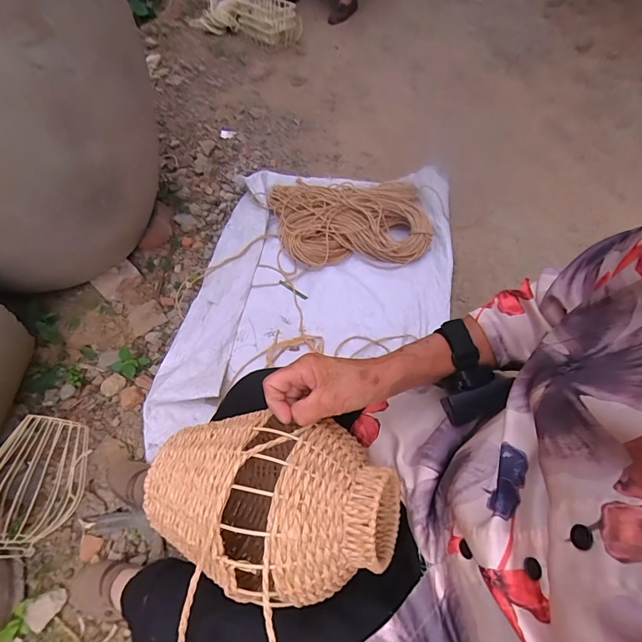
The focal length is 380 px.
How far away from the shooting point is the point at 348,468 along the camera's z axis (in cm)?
34.8

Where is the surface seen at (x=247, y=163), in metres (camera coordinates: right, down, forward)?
(-0.295, -0.631, 1.530)

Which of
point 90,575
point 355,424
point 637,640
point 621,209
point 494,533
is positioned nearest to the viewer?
point 637,640

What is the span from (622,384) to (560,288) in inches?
5.88

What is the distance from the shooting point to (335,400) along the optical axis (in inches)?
13.90

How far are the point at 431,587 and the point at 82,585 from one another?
28.83 inches

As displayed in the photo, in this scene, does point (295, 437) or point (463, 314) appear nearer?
point (295, 437)

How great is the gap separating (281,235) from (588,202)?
1.004 m

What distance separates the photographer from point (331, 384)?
1.182 feet

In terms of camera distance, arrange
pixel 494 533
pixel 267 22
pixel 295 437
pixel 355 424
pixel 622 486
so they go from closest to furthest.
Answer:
pixel 622 486
pixel 494 533
pixel 295 437
pixel 355 424
pixel 267 22

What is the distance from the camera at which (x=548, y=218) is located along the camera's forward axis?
125.9 centimetres

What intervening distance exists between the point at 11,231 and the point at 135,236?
39.4 centimetres

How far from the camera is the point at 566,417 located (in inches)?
9.74

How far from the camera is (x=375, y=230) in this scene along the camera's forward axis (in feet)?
3.889

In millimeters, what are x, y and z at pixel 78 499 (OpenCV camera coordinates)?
(-528, 388, 833)

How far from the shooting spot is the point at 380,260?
117.6cm

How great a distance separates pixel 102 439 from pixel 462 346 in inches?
34.52

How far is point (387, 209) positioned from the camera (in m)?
1.198

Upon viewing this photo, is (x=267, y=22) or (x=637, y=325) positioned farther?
(x=267, y=22)

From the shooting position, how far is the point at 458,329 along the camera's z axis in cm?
39.4

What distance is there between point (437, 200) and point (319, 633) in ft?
3.903

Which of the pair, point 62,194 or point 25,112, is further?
point 62,194

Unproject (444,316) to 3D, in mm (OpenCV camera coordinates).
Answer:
(338, -13, 1047)
